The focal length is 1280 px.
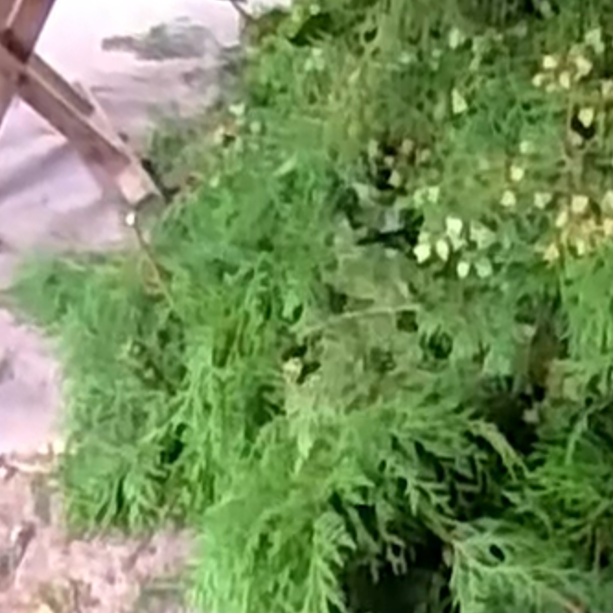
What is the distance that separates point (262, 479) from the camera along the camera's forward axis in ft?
3.43

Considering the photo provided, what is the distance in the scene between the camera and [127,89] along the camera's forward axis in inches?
63.84

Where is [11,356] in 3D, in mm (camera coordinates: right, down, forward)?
(-267, 46, 1204)

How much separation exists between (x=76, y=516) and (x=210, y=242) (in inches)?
10.75

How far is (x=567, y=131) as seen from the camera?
0.98 m

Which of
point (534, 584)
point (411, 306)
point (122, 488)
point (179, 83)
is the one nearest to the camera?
point (534, 584)

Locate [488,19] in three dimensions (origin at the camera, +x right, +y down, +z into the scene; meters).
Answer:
(0.154, -0.242, 1.075)

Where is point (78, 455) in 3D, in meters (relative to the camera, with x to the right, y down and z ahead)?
(-0.194, 0.128, 1.123)

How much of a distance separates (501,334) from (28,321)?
1.666 ft

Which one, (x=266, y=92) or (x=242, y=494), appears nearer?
(x=242, y=494)

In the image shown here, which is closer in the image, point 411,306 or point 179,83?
point 411,306

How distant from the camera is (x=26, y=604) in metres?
1.02

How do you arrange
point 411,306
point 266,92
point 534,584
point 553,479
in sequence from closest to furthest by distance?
1. point 534,584
2. point 553,479
3. point 411,306
4. point 266,92

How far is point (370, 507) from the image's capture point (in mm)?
781

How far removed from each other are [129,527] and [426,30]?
49.1cm

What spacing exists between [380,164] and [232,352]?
20.2cm

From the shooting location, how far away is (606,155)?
95.6cm

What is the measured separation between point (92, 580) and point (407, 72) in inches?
19.11

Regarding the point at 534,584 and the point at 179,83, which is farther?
the point at 179,83

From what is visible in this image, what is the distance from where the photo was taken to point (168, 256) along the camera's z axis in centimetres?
119.0

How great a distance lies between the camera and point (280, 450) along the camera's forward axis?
1043mm

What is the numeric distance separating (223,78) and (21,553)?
764 millimetres

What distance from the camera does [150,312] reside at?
3.840 feet
